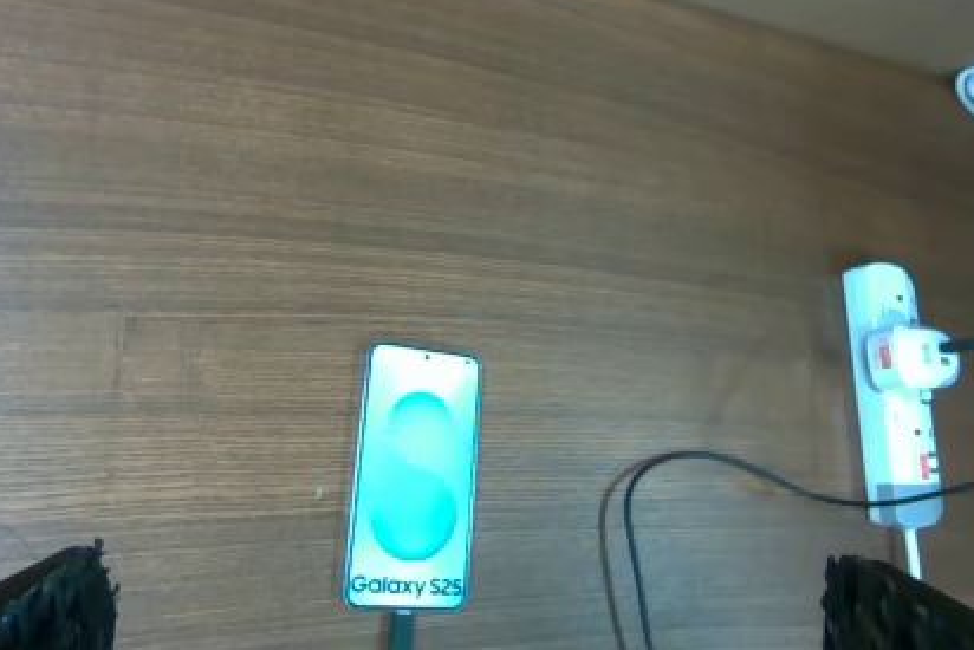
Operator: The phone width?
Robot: The true width of the phone is 6.9 centimetres.
